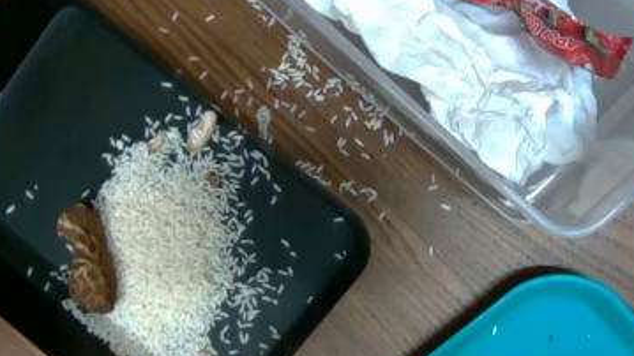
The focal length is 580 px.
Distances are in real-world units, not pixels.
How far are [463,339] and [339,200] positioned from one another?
116 mm

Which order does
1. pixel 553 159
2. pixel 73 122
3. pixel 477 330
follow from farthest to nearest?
1. pixel 73 122
2. pixel 477 330
3. pixel 553 159

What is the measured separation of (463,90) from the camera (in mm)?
310

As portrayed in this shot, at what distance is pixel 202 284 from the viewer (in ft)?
1.209

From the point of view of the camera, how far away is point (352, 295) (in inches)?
14.28

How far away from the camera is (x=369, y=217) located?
1.189ft

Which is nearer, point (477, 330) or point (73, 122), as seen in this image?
point (477, 330)

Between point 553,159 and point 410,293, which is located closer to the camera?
point 553,159

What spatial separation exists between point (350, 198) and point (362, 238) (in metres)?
0.027

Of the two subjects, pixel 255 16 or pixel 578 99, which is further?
pixel 255 16

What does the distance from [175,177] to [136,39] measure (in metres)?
0.092

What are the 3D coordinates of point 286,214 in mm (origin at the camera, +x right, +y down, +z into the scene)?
(-19, 23, 365)

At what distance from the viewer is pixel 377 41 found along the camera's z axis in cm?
31.5

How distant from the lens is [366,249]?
14.21 inches

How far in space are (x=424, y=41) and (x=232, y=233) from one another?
0.166 meters

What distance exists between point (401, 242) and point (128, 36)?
0.218 meters

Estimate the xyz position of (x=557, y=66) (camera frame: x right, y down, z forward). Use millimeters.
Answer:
(131, -61, 316)

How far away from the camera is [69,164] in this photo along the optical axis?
0.378 m

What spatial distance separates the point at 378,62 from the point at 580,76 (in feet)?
0.370

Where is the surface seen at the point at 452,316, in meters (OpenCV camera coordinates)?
(0.086, 0.088, 0.356)

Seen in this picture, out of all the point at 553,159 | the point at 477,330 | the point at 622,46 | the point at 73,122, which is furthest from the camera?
the point at 73,122

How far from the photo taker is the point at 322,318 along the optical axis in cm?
36.1

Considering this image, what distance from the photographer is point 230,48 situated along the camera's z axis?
373 millimetres
